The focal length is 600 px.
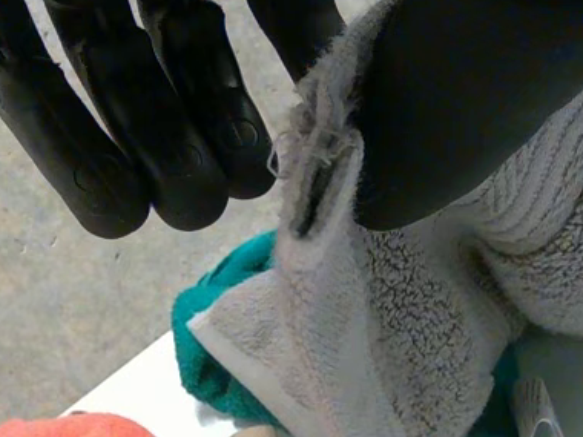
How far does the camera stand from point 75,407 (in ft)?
1.98

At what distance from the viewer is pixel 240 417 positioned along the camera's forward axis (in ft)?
1.32

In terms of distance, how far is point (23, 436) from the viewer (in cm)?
33.2

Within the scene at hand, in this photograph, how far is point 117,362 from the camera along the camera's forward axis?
2.060 ft

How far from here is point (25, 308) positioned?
0.59 m

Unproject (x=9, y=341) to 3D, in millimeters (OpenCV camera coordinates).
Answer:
(-283, 123, 584)

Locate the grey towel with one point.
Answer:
(376, 324)

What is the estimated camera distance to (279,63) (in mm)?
667

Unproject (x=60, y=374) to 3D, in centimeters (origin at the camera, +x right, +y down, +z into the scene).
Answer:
(-24.0, 16.3, 60.7)

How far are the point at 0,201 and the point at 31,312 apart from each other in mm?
115

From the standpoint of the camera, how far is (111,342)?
2.047ft

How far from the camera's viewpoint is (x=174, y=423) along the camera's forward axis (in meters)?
0.45
